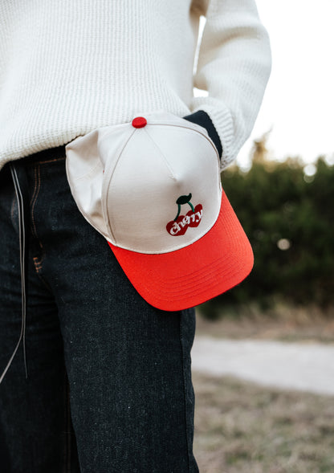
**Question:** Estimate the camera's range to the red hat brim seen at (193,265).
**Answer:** 87.8 centimeters

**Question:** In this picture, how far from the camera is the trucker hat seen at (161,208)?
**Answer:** 84.2 centimeters

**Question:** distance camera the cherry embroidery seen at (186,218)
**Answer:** 86.9 centimeters

